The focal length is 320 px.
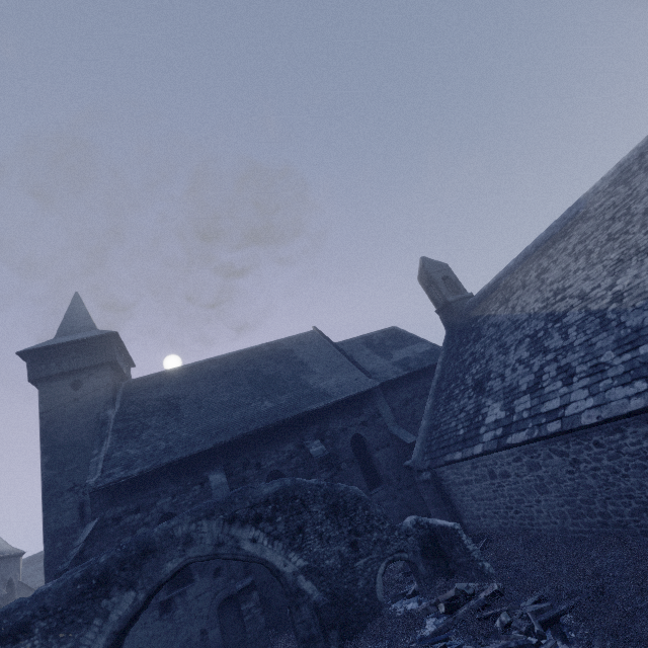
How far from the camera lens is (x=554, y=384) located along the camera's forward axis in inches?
352

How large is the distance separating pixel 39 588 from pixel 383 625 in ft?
29.7

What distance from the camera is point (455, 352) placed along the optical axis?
1623 cm

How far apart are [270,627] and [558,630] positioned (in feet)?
33.0

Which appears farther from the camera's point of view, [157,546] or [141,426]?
[141,426]

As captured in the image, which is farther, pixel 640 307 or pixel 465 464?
pixel 465 464

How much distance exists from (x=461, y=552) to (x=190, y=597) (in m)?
9.62

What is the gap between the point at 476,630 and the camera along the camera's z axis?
672cm

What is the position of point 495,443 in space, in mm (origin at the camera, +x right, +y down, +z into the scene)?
(5326, 3723, 10055)

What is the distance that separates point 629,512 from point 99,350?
21747 millimetres

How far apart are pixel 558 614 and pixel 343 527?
5286mm

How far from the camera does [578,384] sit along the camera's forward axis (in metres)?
8.16

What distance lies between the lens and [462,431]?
40.1 ft

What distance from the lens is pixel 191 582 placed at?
12.1 metres

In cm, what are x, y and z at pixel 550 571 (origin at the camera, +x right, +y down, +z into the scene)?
(518, 566, 741)

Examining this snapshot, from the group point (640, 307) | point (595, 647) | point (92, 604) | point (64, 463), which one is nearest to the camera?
point (595, 647)

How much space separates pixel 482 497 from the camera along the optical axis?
11258 mm

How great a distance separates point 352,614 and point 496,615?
154 inches

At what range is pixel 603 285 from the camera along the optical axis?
891cm

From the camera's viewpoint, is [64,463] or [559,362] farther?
[64,463]

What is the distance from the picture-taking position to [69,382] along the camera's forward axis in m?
16.5

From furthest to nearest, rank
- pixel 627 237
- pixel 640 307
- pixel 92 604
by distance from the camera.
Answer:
pixel 627 237 → pixel 92 604 → pixel 640 307

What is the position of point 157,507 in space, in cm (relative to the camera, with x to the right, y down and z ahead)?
(-653, 721, 1270)
